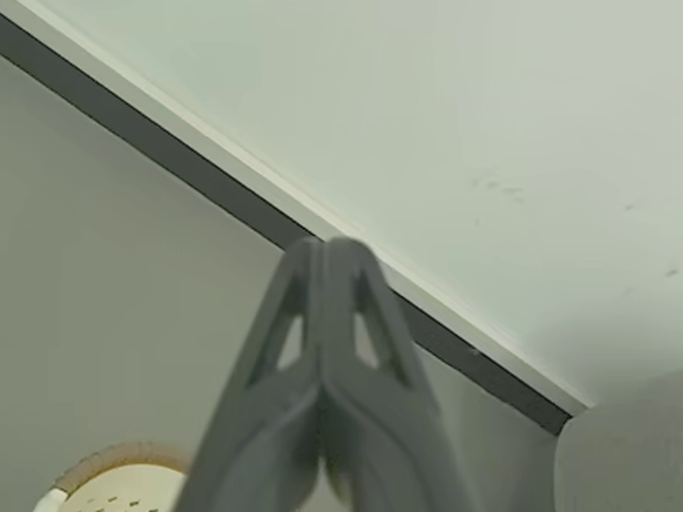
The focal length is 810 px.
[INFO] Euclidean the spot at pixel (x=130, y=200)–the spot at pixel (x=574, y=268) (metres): 0.43
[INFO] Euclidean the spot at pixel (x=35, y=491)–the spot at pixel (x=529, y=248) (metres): 0.48
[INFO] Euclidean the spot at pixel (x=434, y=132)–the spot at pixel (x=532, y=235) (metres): 0.15
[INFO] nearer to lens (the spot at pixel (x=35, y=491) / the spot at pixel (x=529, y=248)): spot at pixel (x=35, y=491)
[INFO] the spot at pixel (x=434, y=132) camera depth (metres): 0.71
